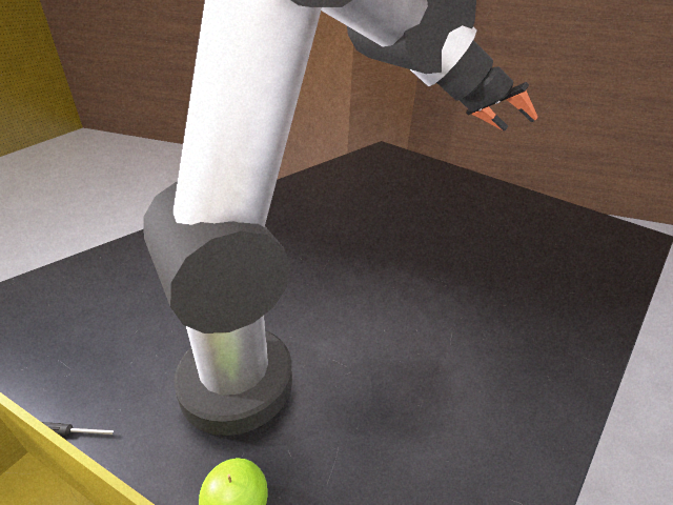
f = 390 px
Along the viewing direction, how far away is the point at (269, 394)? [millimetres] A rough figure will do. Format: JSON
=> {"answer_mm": 425}
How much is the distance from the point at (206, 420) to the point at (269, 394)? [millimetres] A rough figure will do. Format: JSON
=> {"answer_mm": 69}
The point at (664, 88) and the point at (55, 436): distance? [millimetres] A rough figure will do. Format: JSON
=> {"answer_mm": 2486}
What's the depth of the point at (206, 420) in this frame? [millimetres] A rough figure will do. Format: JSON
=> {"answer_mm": 403}
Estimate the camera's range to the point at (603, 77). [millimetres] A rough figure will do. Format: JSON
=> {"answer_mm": 1857}
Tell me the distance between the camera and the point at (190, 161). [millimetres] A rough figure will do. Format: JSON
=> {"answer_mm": 294}
